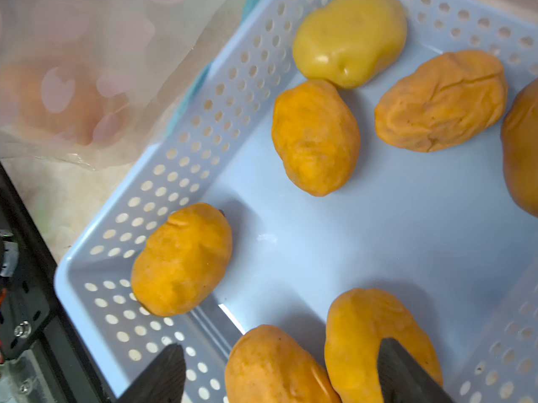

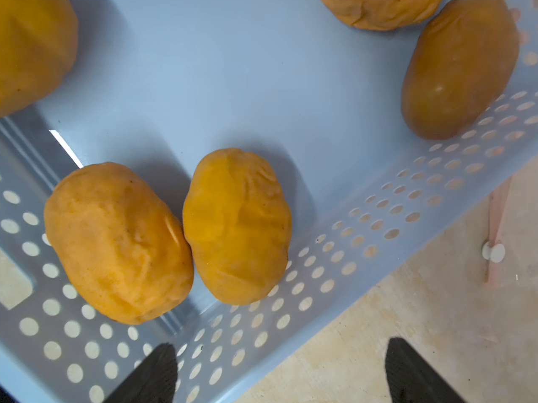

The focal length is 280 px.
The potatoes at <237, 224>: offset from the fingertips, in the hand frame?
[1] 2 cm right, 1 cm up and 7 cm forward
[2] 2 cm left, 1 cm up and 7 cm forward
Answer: [2]
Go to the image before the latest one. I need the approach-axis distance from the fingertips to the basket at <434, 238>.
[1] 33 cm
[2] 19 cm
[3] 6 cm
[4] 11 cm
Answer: [4]
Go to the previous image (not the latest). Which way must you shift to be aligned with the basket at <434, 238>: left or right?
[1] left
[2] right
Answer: [2]
